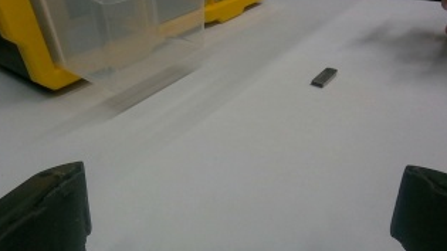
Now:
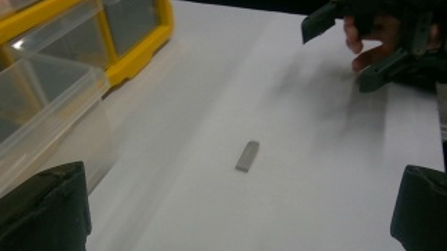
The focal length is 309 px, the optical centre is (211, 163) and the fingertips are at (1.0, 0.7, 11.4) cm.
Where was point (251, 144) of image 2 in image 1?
[328, 69]
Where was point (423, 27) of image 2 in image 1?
out of view
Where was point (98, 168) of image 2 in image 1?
[181, 69]
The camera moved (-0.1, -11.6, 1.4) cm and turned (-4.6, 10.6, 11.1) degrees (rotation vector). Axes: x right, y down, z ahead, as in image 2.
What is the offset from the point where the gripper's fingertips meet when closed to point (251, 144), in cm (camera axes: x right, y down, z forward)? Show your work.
In image 1: (328, 69)
Lens distortion: small
Corrected for the turn = (328, 69) rotated by (4.6, -10.6, -11.1) degrees = (247, 31)
Disparity in y = 31 - 144 = -113 px
Pixels from centre = 31 - 163 = -132 px
Depth = (focal length * move down - pixels from centre * move ahead) / disparity = (309 * (-11.6) - (-132) * 1.4) / (-113) = (-3584.4 - (-184.8)) / (-113) = -3399.6 / (-113) = 30.1 cm
Right of the camera = (x - centre x) * depth / focal length = (251 - 211) * 30.1 / 309 = 3.9 cm
Down from the camera = (y - centre y) * depth / focal length = (144 - 163) * 30.1 / 309 = -1.9 cm
From the fingertips = (right, down, depth) - fingertips = (3.9, -1.9, 30.1) - (1.0, 0.7, 11.4) = (2.9, -2.6, 18.7) cm
If I closed now, would that point be between the fingertips? no
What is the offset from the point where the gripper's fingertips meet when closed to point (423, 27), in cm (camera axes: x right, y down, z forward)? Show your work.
In image 1: out of view, so can't triangulate
Estimated depth: about 25.5 cm
Right of the camera: about 17.7 cm
Down from the camera: about -11.4 cm
From the fingertips = (right, down, depth) - fingertips = (17.7, -11.4, 25.5) - (1.0, 0.7, 11.4) = (16.7, -12.1, 14.1) cm
If I closed now, would that point be between the fingertips? no
